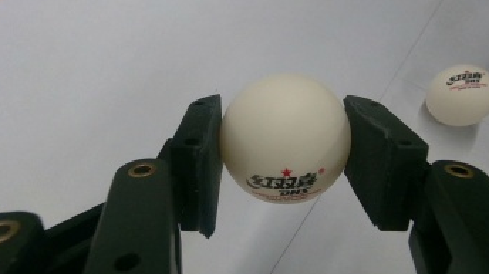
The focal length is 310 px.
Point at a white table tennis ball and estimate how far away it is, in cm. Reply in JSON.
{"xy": [462, 94], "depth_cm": 18.6}
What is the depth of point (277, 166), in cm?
8.9
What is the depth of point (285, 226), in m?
0.176
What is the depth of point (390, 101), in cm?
22.4
